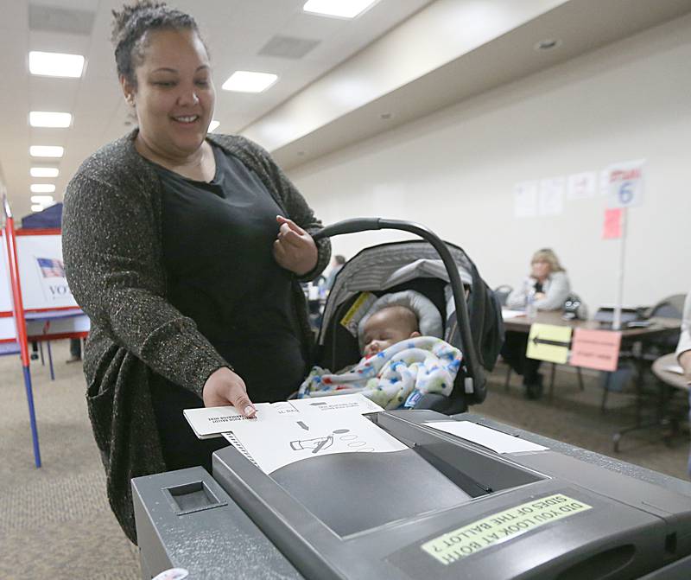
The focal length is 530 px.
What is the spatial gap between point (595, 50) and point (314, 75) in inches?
126

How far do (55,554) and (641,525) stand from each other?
6.91 feet

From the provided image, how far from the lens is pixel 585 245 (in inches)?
177

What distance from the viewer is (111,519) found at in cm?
217

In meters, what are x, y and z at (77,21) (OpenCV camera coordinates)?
(-2.26, -2.26, 4.50)

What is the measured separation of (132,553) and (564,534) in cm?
192

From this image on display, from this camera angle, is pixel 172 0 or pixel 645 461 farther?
pixel 172 0

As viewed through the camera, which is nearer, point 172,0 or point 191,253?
point 191,253

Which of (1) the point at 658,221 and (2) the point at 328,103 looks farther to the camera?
(2) the point at 328,103

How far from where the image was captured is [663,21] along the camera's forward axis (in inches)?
153

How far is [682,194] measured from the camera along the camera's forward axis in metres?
3.85

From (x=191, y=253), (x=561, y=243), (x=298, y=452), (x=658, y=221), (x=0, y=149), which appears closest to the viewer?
(x=298, y=452)

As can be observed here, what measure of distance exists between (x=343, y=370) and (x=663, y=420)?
106 inches

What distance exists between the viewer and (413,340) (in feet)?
3.95

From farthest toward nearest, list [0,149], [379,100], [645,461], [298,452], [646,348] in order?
[0,149]
[379,100]
[646,348]
[645,461]
[298,452]

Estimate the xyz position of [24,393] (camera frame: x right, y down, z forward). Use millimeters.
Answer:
(-2533, 818, 4223)

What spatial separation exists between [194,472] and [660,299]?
4245mm

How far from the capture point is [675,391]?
135 inches

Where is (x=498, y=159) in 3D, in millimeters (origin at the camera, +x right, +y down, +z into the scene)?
(1521, -1294, 5305)

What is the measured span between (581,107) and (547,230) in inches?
41.8

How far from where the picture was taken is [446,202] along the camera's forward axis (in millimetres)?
5977

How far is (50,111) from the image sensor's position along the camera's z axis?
22.5ft

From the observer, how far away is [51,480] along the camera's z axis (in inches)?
102
